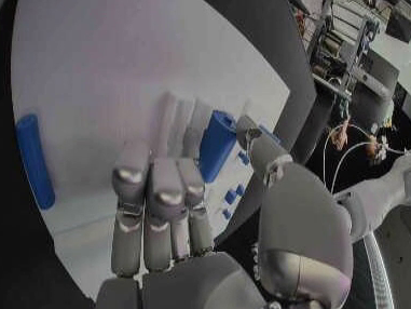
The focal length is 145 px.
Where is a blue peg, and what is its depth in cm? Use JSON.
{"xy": [217, 144], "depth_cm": 14.6}
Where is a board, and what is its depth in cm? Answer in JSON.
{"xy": [122, 42], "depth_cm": 6.7}
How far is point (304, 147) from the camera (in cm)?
122.3
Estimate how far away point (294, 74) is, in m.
0.259
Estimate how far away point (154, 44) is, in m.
0.082
